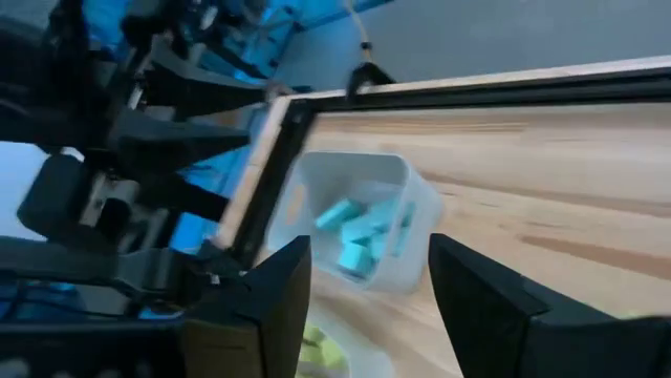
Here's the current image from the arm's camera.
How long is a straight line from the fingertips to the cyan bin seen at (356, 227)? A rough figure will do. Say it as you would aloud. Thirty-three centimetres
